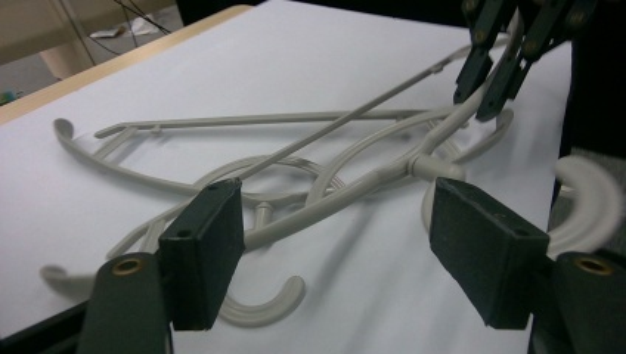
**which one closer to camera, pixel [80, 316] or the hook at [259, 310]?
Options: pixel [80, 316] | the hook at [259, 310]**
pixel [80, 316]

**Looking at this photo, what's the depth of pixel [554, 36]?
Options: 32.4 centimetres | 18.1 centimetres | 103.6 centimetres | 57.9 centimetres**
18.1 centimetres

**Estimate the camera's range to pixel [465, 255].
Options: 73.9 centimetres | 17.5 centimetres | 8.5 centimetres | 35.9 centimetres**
8.5 centimetres

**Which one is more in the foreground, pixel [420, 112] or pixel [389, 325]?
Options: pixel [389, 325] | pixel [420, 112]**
pixel [389, 325]

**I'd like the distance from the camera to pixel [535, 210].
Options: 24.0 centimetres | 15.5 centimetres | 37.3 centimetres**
24.0 centimetres

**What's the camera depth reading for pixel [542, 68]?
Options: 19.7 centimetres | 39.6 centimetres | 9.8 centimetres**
39.6 centimetres

